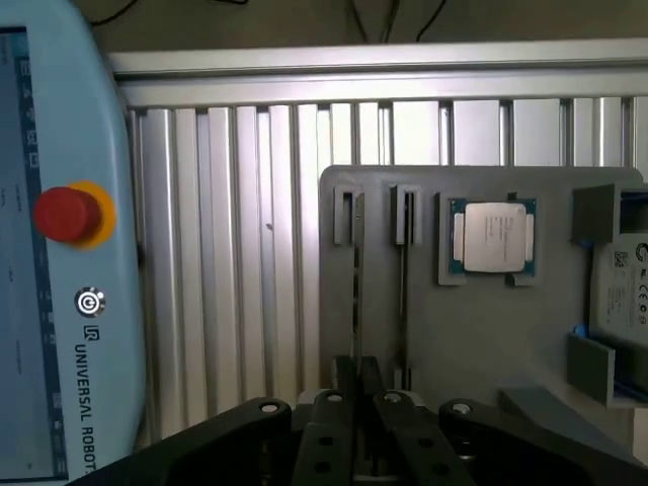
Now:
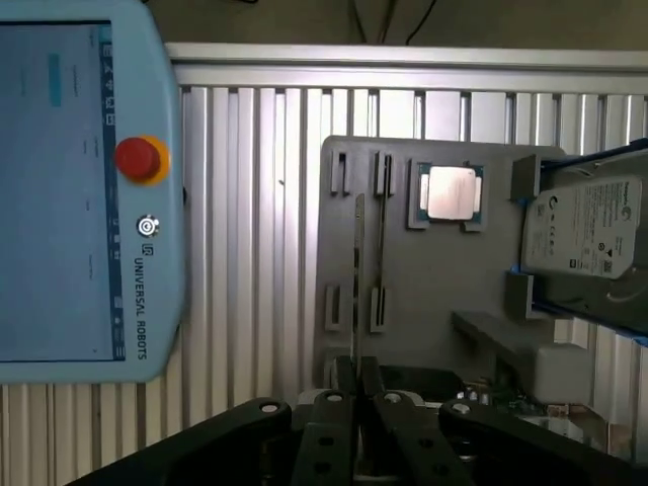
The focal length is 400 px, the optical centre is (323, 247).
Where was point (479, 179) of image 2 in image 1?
[531, 217]
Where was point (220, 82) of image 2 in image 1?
[184, 101]
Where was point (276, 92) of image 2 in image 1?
[258, 111]
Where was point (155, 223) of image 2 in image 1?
[99, 297]
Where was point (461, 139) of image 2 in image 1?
[501, 161]
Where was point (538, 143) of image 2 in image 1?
[603, 163]
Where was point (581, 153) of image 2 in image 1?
out of view
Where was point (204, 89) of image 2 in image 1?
[164, 111]
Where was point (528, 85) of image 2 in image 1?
[588, 87]
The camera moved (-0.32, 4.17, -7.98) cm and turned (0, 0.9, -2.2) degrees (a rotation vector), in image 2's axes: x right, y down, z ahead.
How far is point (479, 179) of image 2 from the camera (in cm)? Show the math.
Same point in image 1: (531, 217)
Lens distortion: small
Corrected for the turn = (531, 217) rotated by (0, -0.9, 2.2) degrees = (524, 225)
Shift in y = 225 − 179 = 46 px
Pixels from centre = 225 − 247 = -22 px
Depth = (focal length × move down − pixels from centre × move ahead) ÷ shift = (400 × 4.17 − (-22) × (-7.98)) ÷ 46 = (1668 − 175.56) ÷ 46 = 1492.44 ÷ 46 = 32.4 cm
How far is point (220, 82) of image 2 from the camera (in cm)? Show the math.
Same point in image 1: (184, 101)
Lens distortion: small
Corrected for the turn = (184, 101) rotated by (0, -0.9, 2.2) degrees = (183, 95)
Shift in x = 183 − 220 = -37 px
Pixels from centre = 183 − 323 = -140 px
Depth = (focal length × move right − pixels from centre × move ahead) ÷ shift = (400 × (-0.32) − (-140) × (-7.98)) ÷ (-37) = (-128 − 1117.2) ÷ (-37) = -1245.2 ÷ (-37) = 33.7 cm
